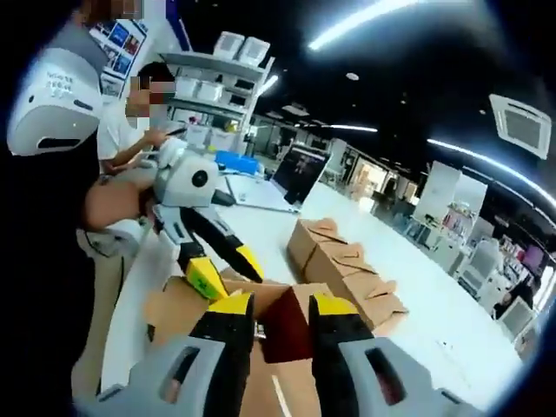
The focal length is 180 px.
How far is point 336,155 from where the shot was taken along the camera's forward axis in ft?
17.102

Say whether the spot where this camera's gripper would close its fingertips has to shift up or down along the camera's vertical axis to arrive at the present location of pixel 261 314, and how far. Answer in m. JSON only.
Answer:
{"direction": "down", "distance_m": 0.081}

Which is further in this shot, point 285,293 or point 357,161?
point 357,161

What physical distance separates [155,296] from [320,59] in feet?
11.100

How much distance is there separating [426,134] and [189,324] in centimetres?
446.6

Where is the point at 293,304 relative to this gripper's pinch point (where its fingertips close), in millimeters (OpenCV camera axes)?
(1, 51, 58)

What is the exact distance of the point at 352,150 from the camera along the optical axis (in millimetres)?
5125

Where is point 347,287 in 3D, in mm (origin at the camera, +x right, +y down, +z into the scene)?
(92, 110, 232)

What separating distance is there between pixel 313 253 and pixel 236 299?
10.21 inches

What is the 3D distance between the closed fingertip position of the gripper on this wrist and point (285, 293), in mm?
88

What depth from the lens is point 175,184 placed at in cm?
18.7

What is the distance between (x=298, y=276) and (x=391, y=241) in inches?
25.83

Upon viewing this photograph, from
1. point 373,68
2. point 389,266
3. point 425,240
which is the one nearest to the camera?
point 389,266

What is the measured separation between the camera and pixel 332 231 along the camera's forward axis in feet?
1.283

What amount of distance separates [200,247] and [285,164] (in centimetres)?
77.1

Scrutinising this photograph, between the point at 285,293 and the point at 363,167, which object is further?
the point at 363,167

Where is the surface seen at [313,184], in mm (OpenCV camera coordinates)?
(111, -91, 652)

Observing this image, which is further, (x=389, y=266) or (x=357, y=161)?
(x=357, y=161)

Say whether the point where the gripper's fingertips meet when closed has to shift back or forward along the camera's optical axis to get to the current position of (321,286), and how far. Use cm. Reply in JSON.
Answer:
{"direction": "forward", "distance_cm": 8.4}

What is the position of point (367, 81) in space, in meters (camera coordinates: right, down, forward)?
(1.436, -2.184, 2.291)

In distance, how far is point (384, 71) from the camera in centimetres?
177.3

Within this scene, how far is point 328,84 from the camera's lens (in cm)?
301.9

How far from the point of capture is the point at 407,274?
0.498 metres

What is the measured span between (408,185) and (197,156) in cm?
581.6

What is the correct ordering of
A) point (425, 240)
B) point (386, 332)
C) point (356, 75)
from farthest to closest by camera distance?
point (425, 240) → point (356, 75) → point (386, 332)

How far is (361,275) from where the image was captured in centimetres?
25.9

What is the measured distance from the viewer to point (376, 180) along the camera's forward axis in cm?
497.4
